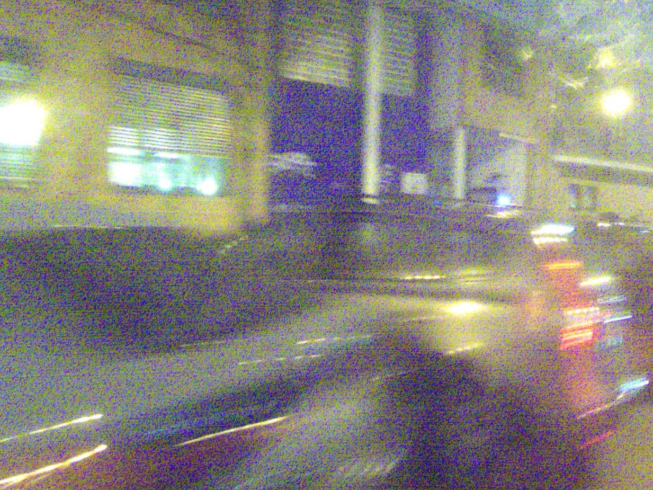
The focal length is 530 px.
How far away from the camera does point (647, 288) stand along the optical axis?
4.35 meters

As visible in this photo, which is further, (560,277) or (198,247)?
(560,277)

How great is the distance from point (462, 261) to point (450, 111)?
1443cm

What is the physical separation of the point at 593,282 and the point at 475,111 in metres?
13.6

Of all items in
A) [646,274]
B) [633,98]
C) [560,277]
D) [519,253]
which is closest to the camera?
[519,253]

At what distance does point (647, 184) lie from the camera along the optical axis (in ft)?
76.0

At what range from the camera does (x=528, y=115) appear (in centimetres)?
1779

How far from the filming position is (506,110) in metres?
17.1

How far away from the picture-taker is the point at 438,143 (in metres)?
21.2

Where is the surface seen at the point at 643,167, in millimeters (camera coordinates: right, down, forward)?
(13506, -3138, 20920)

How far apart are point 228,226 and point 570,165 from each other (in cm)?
1989

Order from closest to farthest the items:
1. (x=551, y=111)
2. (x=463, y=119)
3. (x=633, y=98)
1. (x=463, y=119)
2. (x=551, y=111)
3. (x=633, y=98)

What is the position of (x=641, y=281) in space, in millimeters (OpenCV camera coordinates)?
(2752, 316, 4336)

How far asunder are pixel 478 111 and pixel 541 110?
11.2 feet

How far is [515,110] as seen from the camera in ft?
57.0

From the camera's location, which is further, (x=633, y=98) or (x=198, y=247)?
(x=633, y=98)

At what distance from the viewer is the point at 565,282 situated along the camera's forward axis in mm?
3947

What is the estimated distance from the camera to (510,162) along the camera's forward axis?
61.7ft

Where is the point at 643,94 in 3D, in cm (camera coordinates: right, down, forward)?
(1344, -611, 2074)

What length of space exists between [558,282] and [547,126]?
1652 cm

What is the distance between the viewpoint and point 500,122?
55.7 ft

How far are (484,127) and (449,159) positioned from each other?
112 inches

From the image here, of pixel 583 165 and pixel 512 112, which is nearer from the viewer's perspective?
pixel 512 112
